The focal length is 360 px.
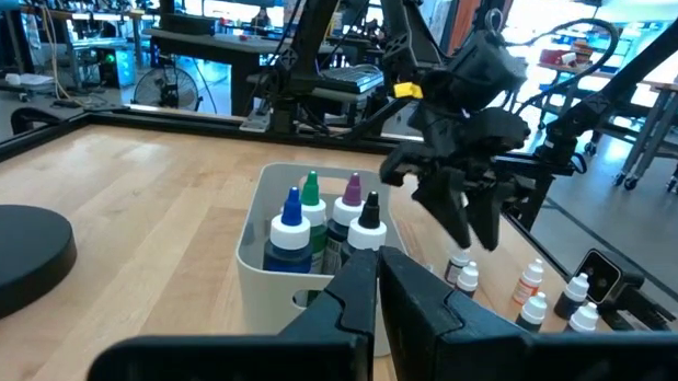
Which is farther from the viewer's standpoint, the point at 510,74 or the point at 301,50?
the point at 301,50

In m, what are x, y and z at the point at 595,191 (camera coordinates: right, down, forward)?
(2.504, 0.006, 3.418)

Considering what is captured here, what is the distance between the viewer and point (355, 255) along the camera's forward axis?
9.8 cm

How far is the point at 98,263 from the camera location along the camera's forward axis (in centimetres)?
32.9

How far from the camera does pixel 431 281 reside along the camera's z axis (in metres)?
0.08

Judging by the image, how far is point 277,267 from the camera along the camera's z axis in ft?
0.79

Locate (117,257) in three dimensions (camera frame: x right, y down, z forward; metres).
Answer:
(-0.213, 0.065, 0.339)

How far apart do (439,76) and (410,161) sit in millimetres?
125

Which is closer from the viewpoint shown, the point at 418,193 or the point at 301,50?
the point at 418,193

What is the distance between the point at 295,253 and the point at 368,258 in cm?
15.3

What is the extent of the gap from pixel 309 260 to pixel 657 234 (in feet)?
11.35

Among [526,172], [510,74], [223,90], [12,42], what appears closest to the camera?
[510,74]

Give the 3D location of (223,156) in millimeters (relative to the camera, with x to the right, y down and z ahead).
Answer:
(-202, -60, 624)

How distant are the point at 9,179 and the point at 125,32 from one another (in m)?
4.49

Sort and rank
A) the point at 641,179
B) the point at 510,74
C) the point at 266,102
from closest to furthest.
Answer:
1. the point at 510,74
2. the point at 266,102
3. the point at 641,179

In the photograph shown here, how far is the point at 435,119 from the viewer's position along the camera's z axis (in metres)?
0.41

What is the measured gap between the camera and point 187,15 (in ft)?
3.73

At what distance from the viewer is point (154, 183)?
49.1cm

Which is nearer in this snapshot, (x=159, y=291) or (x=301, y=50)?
(x=159, y=291)

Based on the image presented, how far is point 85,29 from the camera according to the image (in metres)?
3.83

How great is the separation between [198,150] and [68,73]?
428.4 centimetres

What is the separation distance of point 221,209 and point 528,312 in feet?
1.16

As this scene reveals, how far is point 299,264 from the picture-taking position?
0.797ft
